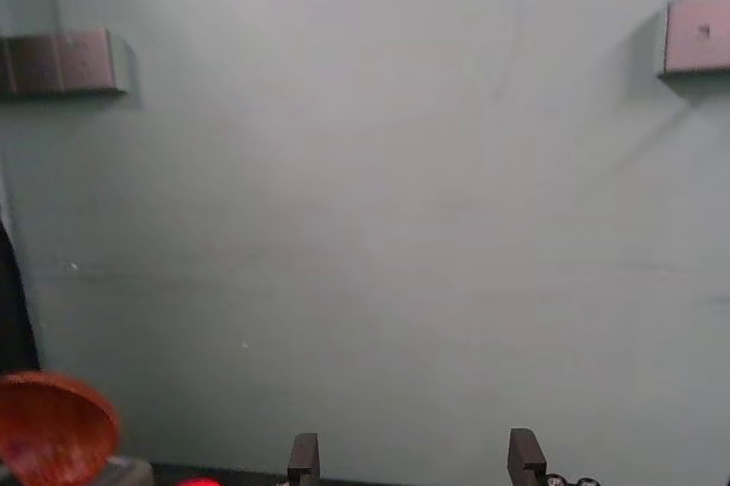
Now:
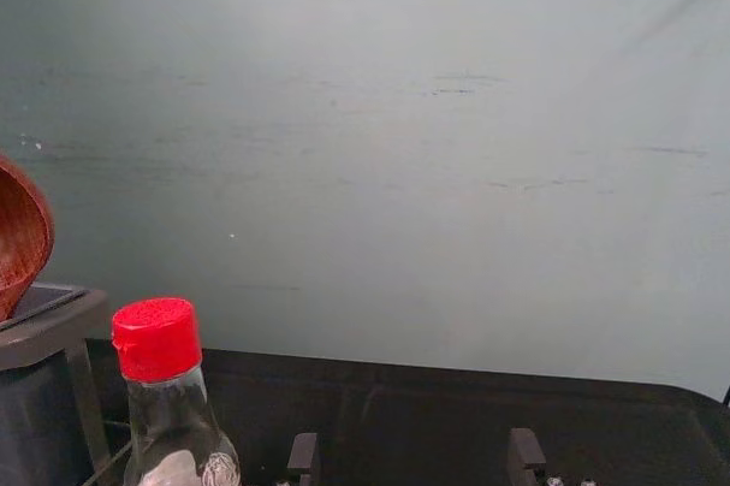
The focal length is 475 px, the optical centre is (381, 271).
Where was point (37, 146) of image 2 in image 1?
[73, 266]
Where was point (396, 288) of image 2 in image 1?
[397, 393]
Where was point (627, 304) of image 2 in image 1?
[619, 408]
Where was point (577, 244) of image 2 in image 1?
[567, 351]
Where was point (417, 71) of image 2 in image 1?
[412, 200]
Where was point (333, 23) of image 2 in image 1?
[337, 161]
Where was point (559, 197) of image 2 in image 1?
[547, 309]
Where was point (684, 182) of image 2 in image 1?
[661, 293]
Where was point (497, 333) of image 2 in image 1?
[496, 437]
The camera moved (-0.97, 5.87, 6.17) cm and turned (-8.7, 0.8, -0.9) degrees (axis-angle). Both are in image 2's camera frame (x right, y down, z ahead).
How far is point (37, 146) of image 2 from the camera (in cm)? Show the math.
Same point in image 1: (73, 266)
Lens distortion: small
Corrected for the turn = (73, 266) rotated by (8.7, -0.8, 0.9) degrees = (60, 188)
Disparity in y = 188 − 146 = 42 px
Pixels from centre = 188 − 271 = -83 px
Depth = (focal length × move down − pixels from centre × move ahead) ÷ disparity = (475 × 5.87 − (-83) × 6.17) ÷ 42 = (2788.25 − (-512.11)) ÷ 42 = 3300.36 ÷ 42 = 78.6 cm
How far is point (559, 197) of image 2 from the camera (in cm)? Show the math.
Same point in image 1: (547, 309)
Lens distortion: small
Corrected for the turn = (547, 309) rotated by (8.7, -0.8, 0.9) degrees = (539, 239)
Disparity in y = 239 − 197 = 42 px
Pixels from centre = 239 − 271 = -32 px
Depth = (focal length × move down − pixels from centre × move ahead) ÷ disparity = (475 × 5.87 − (-32) × 6.17) ÷ 42 = (2788.25 − (-197.44)) ÷ 42 = 2985.69 ÷ 42 = 71.1 cm
